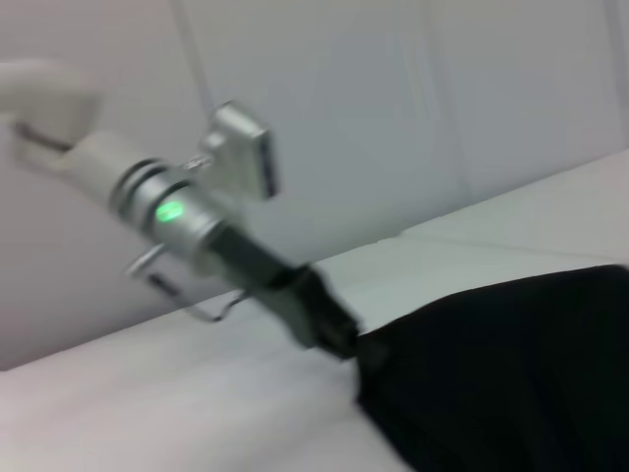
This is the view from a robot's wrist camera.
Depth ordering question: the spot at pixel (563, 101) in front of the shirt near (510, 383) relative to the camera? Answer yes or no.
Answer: no
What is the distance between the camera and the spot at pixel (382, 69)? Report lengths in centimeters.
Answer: It's roughly 93.1 centimeters from the lens.
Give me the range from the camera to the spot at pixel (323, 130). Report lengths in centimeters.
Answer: 90.1 centimeters or so.
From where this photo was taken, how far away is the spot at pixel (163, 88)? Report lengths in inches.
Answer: Estimated at 31.6 inches.
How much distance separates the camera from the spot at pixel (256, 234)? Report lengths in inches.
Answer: The camera is 34.3 inches from the spot at pixel (256, 234).
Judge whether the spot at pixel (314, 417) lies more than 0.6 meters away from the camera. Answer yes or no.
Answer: no
